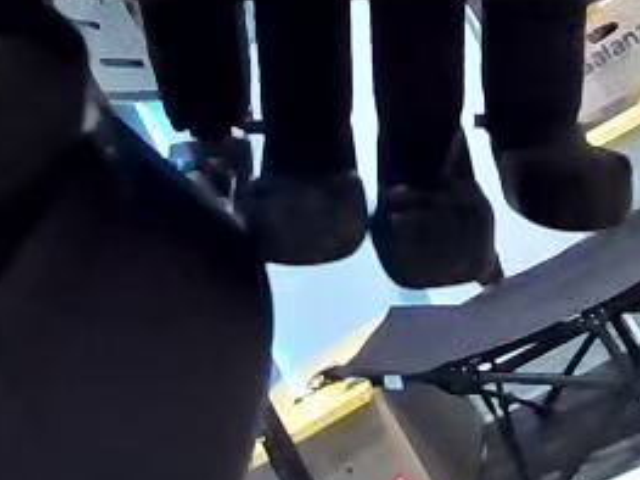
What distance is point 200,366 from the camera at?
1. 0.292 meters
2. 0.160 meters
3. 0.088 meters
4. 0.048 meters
3

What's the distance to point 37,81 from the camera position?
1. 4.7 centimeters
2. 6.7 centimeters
2

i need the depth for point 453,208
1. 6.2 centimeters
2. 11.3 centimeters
2

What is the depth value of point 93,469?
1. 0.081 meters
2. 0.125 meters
1

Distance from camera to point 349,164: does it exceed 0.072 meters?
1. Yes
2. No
1

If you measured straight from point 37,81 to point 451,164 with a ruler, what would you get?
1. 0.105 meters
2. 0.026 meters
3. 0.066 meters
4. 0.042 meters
3

